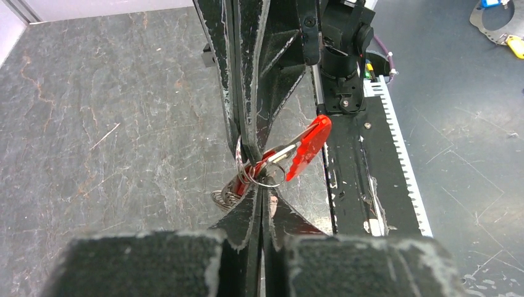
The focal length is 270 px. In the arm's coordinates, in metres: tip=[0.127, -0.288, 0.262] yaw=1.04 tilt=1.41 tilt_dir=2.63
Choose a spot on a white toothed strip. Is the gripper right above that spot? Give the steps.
White toothed strip: at (376, 89)
Where the gripper would land: (262, 182)
Offset right in the image ≈ 0.174 m
Offset up in the image ≈ 0.278 m
Image right, in the arm's axes = (cos(yaw), sin(yaw)) = (cos(1.04), sin(1.04)) = (0.506, 0.862)
Image up, in the arm's axes = (-sin(yaw), cos(yaw)) = (-0.862, 0.506)
Move = offset right × image right + offset up × image up = 0.174 × (0.506, 0.862) + 0.278 × (-0.862, 0.506) = (-0.152, 0.291) m
Goal = tip + move = (0.127, -0.288) + (-0.152, 0.291) = (-0.025, 0.003) m
Distance to move = √((-0.152)² + 0.291²) = 0.328 m
Lined up (within 0.02 m)? 0.328 ≥ 0.02, so no
